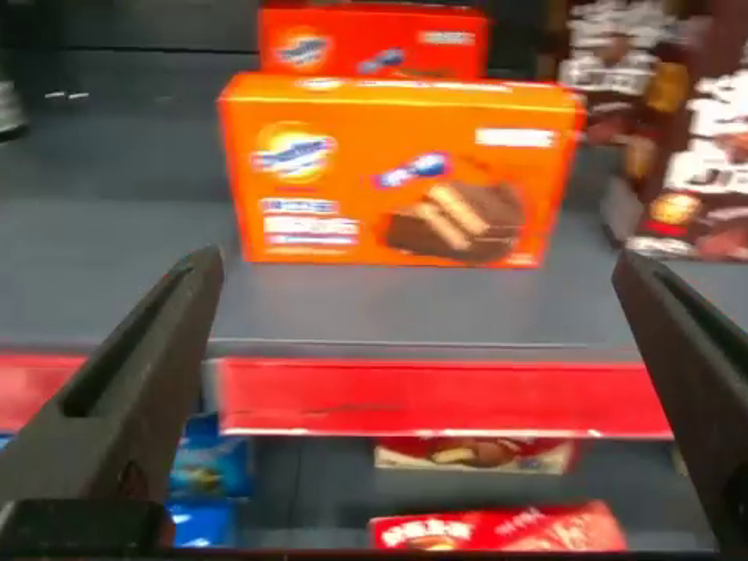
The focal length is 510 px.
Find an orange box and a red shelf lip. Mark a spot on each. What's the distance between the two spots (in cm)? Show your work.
Orange box: at (396, 172), depth ≈ 25.5 cm
Red shelf lip: at (289, 396), depth ≈ 24.7 cm
Difference in the image plane ≈ 12.2 cm
Depth difference = 25.5 − 24.7 = 0.8 cm
Straight-line distance = √(difference in the image plane² + depth difference²) = √(12.2² + 0.8²) = 12.2 cm
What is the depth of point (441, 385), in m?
0.251
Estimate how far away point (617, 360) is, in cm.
25.6
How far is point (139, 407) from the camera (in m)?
0.078
